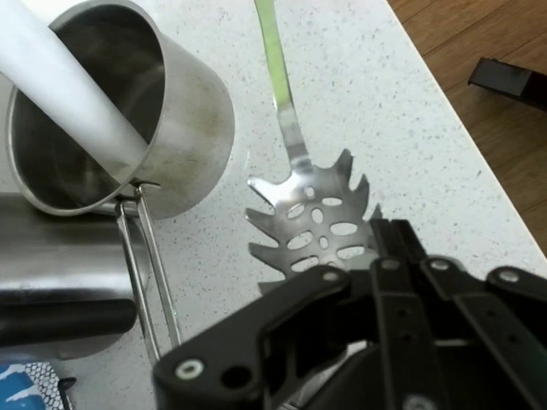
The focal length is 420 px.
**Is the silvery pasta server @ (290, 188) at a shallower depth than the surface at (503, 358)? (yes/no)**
No

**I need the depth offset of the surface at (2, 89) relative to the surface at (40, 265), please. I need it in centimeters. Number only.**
25.2

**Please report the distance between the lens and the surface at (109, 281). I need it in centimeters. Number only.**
35.3

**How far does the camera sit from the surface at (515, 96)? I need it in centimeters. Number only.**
101.2

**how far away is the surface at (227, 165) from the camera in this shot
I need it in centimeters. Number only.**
39.3

